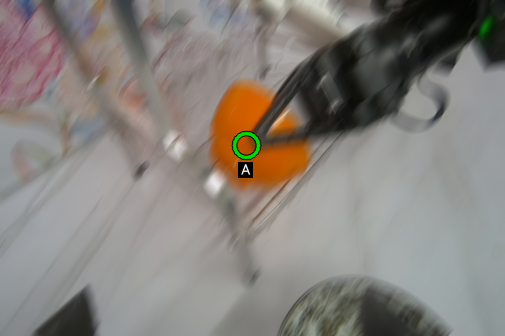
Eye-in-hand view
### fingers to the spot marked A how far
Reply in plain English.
Approximately 16.8 cm.

